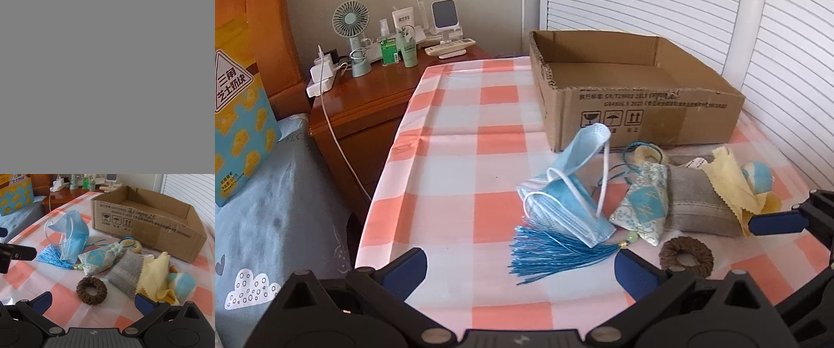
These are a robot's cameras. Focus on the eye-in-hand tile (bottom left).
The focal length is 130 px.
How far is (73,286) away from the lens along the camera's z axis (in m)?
0.192

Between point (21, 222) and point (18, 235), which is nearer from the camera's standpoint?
point (18, 235)

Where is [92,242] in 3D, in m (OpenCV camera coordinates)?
(-0.033, -0.039, 0.271)

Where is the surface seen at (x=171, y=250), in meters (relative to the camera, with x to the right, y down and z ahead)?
(0.133, -0.022, 0.242)

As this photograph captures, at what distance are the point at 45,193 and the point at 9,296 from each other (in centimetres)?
81.3

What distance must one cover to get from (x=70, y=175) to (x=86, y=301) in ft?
3.340

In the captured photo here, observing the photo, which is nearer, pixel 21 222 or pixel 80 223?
pixel 80 223

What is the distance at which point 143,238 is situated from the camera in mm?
258

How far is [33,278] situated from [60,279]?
0.168 feet

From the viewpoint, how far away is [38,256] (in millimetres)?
232

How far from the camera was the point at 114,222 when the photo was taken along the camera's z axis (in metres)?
0.263

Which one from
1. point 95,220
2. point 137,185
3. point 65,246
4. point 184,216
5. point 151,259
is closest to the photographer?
point 151,259

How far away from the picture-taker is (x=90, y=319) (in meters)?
0.158

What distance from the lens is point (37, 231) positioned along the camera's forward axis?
11.47 inches

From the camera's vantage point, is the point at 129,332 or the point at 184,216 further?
the point at 184,216

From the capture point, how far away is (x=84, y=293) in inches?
6.69

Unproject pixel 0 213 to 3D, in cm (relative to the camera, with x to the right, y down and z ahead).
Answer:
(-61.1, -28.5, 51.2)

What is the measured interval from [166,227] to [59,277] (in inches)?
8.32

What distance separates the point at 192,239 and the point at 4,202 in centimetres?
83.7

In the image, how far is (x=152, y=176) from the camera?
0.820 meters

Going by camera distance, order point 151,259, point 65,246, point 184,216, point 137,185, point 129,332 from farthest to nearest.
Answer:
point 137,185, point 184,216, point 65,246, point 151,259, point 129,332

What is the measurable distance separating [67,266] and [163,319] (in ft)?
0.585

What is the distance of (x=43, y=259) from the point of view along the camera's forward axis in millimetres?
225
